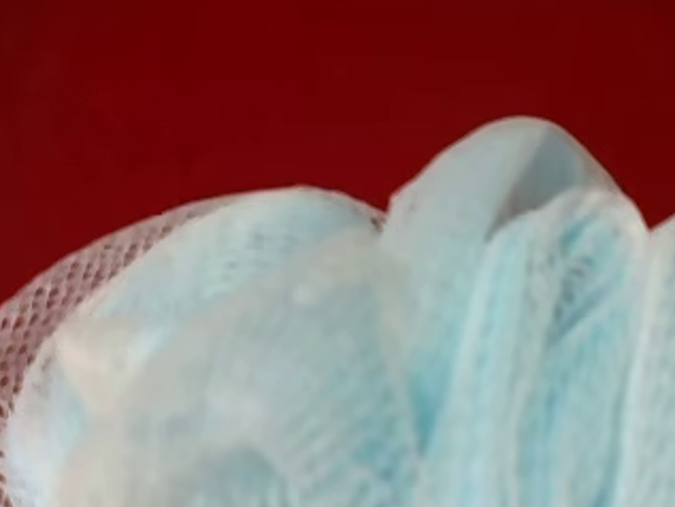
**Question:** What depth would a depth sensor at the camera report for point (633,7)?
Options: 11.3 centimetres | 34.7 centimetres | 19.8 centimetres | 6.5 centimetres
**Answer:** 34.7 centimetres

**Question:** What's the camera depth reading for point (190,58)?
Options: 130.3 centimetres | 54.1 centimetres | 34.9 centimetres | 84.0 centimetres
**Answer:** 34.9 centimetres

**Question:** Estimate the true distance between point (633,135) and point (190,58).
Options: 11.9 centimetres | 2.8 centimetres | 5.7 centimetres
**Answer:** 11.9 centimetres

